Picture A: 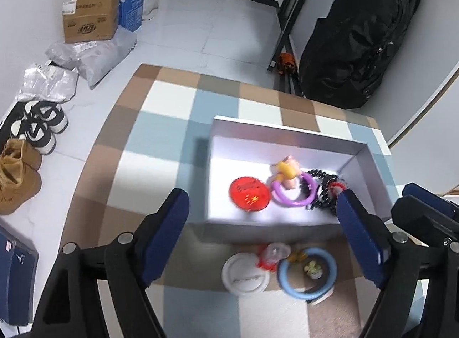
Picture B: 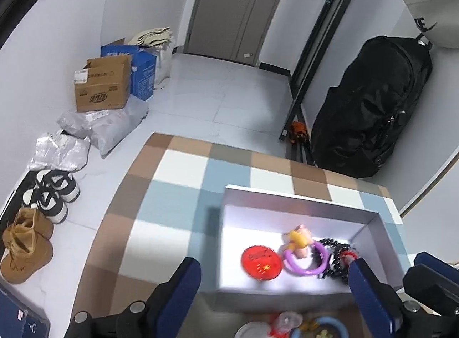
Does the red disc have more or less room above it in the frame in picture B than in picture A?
more
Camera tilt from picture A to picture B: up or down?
up
